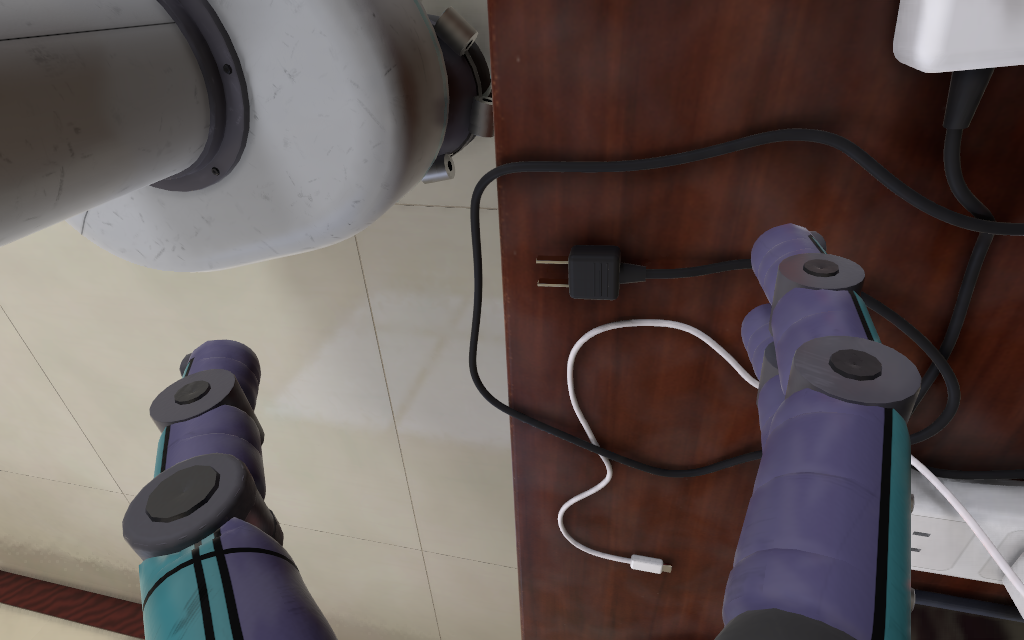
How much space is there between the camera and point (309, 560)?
1303 millimetres

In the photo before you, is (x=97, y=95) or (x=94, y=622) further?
(x=94, y=622)

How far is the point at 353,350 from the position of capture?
2.908 ft

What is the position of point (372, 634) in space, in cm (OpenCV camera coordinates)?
(-38.1, 85.9, 144.6)

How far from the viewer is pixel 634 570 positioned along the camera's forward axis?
0.386 meters

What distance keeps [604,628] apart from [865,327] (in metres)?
0.453

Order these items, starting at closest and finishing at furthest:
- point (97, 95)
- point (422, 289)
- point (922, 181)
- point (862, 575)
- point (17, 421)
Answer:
point (862, 575) → point (922, 181) → point (97, 95) → point (422, 289) → point (17, 421)

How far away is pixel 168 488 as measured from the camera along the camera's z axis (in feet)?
0.203

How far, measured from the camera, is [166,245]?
50.6 cm

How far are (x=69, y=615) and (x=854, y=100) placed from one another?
7.728ft

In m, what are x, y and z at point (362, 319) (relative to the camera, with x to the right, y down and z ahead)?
(-0.239, -0.001, 0.845)

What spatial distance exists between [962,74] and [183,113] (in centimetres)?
43.4

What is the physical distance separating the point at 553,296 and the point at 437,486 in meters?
0.844

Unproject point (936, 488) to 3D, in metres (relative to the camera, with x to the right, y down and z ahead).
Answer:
(0.215, 0.086, 0.269)

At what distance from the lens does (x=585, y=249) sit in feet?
0.822

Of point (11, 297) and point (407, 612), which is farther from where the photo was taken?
point (407, 612)

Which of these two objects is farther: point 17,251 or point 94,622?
point 94,622

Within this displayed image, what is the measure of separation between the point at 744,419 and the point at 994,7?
201 millimetres

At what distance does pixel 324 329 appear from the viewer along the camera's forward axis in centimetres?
87.5

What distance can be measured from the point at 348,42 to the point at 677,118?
0.858 feet

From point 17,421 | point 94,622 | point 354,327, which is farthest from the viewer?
point 94,622

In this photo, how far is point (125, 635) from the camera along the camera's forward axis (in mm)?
1628

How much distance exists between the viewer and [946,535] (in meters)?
0.266
